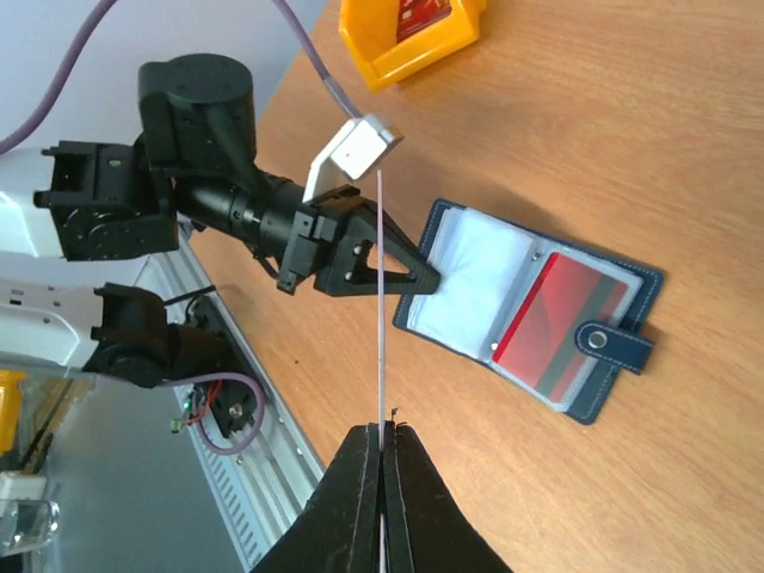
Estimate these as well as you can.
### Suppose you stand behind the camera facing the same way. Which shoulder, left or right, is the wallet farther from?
left

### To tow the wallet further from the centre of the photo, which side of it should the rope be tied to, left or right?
right

